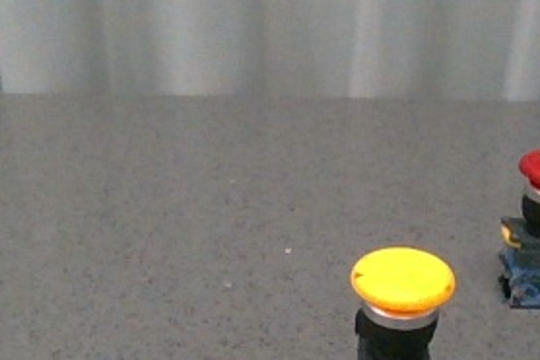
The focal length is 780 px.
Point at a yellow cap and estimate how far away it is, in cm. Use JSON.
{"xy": [403, 281], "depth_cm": 28.8}
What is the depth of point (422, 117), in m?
0.660
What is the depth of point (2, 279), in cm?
42.7
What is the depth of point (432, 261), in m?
0.297
